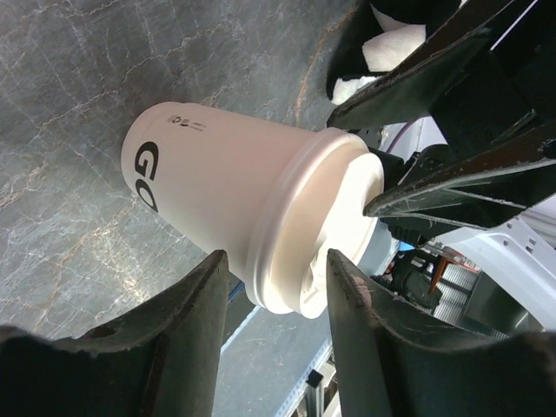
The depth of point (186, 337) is 3.1 inches.
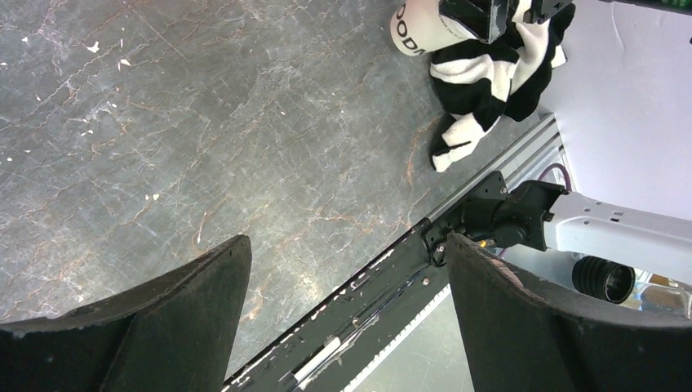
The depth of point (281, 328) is 16.5 inches.
